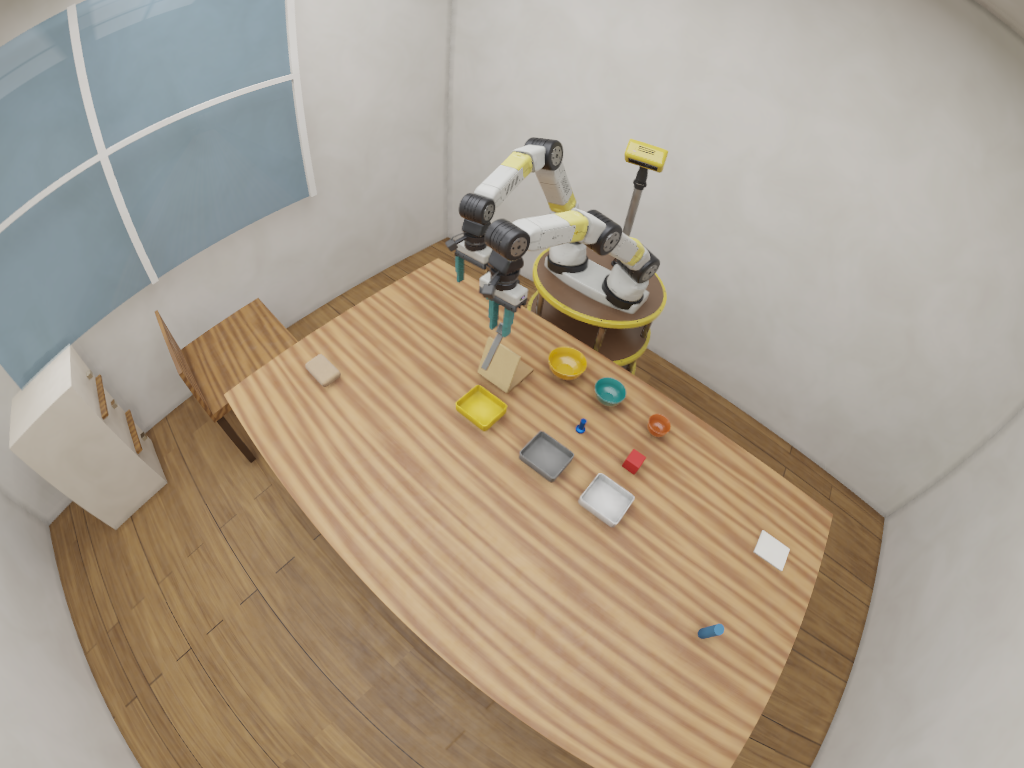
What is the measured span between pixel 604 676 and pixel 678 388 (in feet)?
6.553

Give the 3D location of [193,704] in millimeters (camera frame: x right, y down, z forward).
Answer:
(-1473, 1482, 1014)

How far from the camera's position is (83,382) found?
1.154m

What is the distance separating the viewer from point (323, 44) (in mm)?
1491

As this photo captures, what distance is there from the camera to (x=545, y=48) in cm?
176.6

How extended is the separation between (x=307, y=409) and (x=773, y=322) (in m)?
2.304

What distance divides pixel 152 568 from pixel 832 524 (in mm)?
3961

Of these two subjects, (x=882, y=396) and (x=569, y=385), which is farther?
(x=882, y=396)

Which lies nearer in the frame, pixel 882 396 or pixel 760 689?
pixel 760 689

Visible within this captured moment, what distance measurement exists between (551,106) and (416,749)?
3324 mm

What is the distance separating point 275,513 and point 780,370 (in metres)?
2.908

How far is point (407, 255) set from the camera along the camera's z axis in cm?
312.0

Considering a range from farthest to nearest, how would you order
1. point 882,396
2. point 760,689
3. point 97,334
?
point 882,396
point 97,334
point 760,689

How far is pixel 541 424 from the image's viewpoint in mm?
1274

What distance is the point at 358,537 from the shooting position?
98.5cm

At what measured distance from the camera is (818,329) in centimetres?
174.2

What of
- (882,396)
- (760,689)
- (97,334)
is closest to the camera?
(760,689)

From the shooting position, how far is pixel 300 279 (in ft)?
7.901

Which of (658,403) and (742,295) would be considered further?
(742,295)

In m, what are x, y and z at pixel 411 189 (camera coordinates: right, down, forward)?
(-0.754, -1.459, 2.726)

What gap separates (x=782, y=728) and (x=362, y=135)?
411.2 centimetres

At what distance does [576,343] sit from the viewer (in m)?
1.520

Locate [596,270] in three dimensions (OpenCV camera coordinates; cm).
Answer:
(34.1, -45.8, 156.3)
